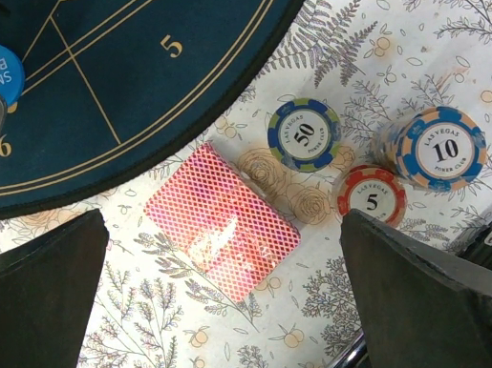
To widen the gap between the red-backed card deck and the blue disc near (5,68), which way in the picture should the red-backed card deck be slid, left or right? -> right
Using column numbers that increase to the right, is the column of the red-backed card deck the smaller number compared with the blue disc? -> no
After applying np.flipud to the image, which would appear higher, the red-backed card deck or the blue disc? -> the red-backed card deck
